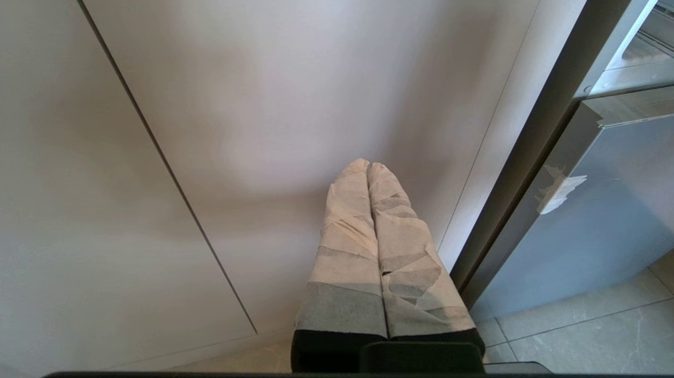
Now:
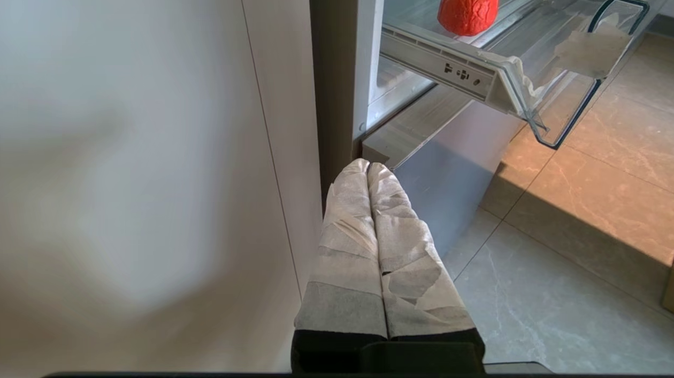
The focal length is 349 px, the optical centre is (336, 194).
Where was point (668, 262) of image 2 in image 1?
out of view
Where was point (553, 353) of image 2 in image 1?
[587, 347]
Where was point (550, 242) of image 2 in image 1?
hidden
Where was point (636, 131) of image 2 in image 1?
out of view
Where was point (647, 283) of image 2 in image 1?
out of view
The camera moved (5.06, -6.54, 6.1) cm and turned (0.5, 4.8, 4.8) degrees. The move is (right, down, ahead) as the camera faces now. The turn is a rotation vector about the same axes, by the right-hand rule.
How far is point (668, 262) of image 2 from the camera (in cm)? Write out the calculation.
Match in image 1: out of view, so can't triangulate
Depth by eye ~ 119.8 cm
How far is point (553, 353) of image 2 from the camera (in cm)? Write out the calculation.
Match in image 1: (587, 347)
Lens distortion: small
With the camera's turn undone = (587, 347) rotated by (-0.5, -4.8, -4.8) degrees = (557, 323)
Shift in y = 323 - 353 = -30 px
Pixels from centre = 323 - 194 = 129 px
Depth = (focal length * move down - pixels from centre * move ahead) / shift = (349 * (-6.54) - 129 * 6.1) / (-30) = (-2282.46 - 786.9) / (-30) = -3069.36 / (-30) = 102.3 cm
